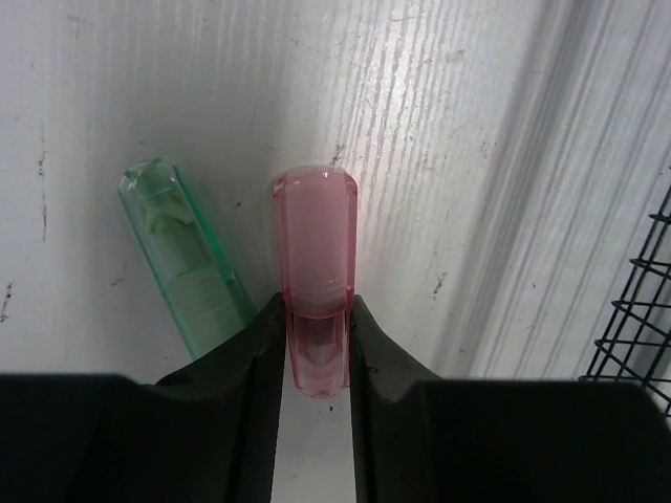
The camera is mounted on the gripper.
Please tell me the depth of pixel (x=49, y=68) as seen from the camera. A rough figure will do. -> About 5 inches from the camera.
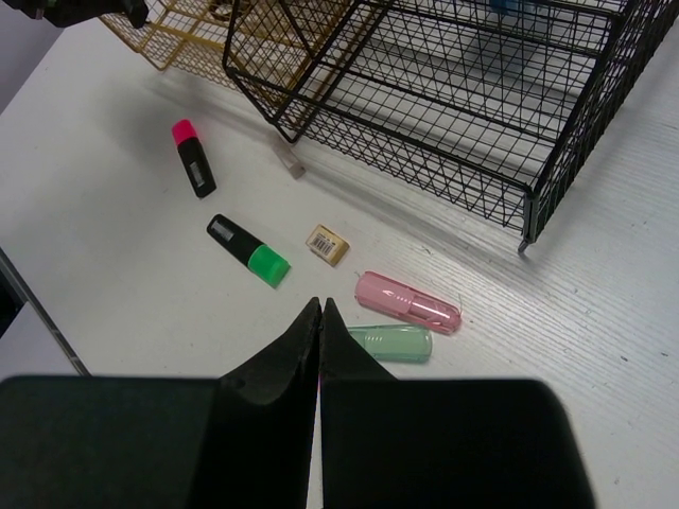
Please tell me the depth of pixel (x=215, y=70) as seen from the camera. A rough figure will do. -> About 20 inches from the camera.
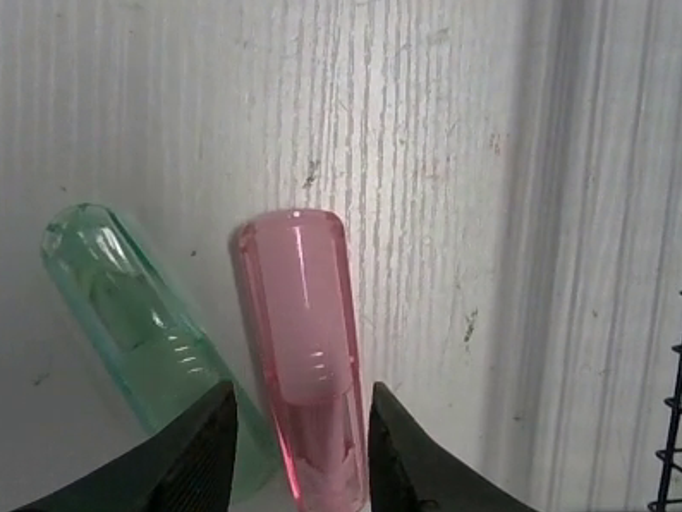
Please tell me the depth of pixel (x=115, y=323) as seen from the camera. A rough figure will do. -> About 6 inches from the camera.
